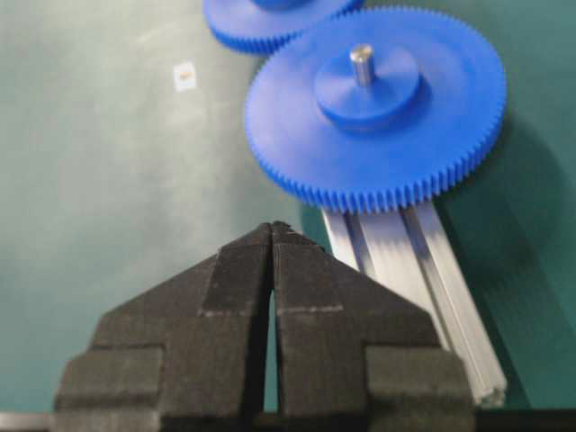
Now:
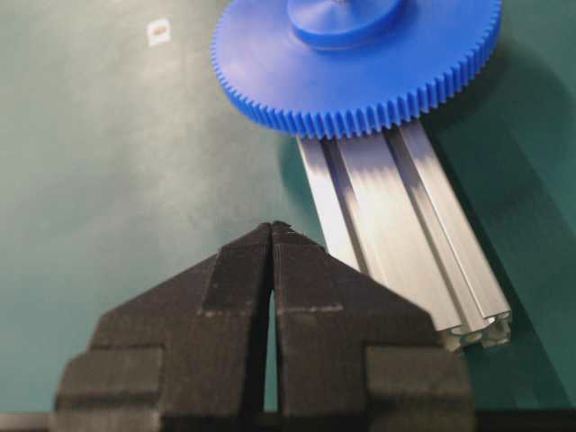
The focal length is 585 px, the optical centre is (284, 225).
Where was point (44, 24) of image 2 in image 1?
[72, 59]
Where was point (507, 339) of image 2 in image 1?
[502, 402]
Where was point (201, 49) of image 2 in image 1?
[225, 99]
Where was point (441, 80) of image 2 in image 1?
[452, 169]
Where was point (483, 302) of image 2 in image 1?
[483, 373]
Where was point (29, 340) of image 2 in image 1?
hidden
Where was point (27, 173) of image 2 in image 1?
[64, 213]
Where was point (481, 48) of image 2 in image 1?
[487, 138]
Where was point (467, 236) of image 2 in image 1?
[470, 312]
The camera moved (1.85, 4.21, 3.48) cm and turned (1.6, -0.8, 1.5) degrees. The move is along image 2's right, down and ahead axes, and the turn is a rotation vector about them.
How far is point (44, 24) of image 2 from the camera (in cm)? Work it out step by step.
Match in image 1: (72, 59)
Lens distortion: small
Corrected for the turn = (72, 59) rotated by (-1.6, 0.8, -1.5) degrees = (79, 83)
Disparity in y = 83 - 24 = 59 px
Pixels from centre = 83 - 225 = -142 px
Depth = (focal length * move down - pixels from centre * move ahead) / disparity = (585 * 4.21 - (-142) * 3.48) / 59 = (2462.85 - (-494.16)) / 59 = 2957.01 / 59 = 50.1 cm
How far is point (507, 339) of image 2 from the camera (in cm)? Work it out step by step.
Match in image 1: (502, 402)
Lens distortion: small
Corrected for the turn = (502, 402) rotated by (-1.6, 0.8, -1.5) degrees = (518, 415)
Disparity in y = 415 - 339 = 76 px
Pixels from centre = 415 - 225 = 190 px
Depth = (focal length * move down - pixels from centre * move ahead) / disparity = (585 * 4.21 - 190 * 3.48) / 76 = (2462.85 - 661.2) / 76 = 1801.65 / 76 = 23.7 cm
